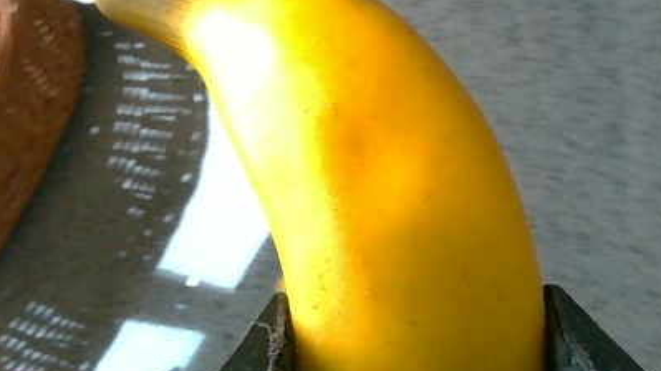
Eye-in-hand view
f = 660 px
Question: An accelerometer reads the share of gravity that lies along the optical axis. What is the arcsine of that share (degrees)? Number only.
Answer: 58

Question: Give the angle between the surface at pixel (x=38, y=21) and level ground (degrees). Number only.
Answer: 69

